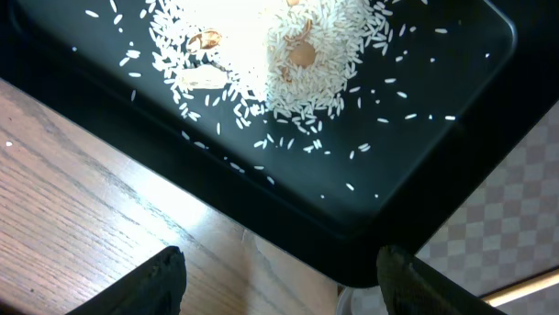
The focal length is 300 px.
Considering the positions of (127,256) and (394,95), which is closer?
(394,95)

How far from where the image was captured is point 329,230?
0.671 ft

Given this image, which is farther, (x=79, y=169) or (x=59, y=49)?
(x=79, y=169)

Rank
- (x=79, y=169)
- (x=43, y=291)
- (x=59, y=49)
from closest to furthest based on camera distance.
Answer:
(x=59, y=49), (x=79, y=169), (x=43, y=291)

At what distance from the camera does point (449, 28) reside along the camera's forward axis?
171 mm

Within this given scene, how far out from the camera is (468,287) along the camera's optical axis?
8.73 inches

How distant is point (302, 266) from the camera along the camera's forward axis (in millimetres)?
217

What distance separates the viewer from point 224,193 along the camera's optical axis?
16.9 cm

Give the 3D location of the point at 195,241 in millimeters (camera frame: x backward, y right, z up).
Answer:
(-209, -59, -59)

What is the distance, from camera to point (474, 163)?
164mm

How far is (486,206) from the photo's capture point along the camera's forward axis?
203mm

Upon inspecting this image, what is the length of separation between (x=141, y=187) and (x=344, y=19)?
16.3 centimetres

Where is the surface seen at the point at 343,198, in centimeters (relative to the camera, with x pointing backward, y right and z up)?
(-19.9, 4.3, -2.8)

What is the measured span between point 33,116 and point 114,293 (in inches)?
6.90

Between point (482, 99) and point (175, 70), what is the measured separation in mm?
185

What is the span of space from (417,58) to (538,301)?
0.695ft

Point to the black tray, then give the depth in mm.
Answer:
(442, 136), 189 mm

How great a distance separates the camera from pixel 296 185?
0.642 ft
